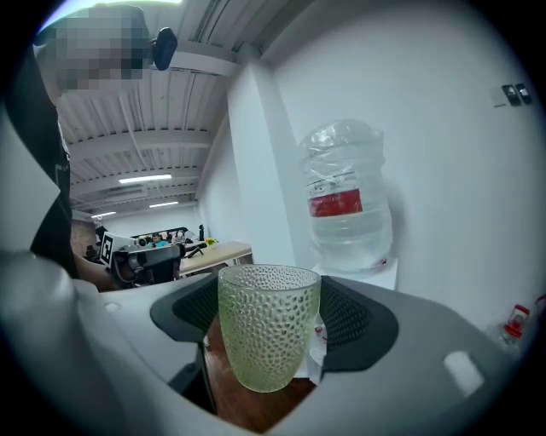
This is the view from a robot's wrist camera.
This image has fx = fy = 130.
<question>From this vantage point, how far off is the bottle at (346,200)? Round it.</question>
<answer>Somewhere near 30 centimeters.</answer>
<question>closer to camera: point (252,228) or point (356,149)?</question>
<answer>Closer: point (356,149)</answer>
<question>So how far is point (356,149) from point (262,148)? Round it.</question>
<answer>65 centimeters or so.</answer>
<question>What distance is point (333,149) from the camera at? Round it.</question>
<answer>It's about 29 centimeters away.</answer>
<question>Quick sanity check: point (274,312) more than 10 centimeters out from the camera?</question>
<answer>nope</answer>
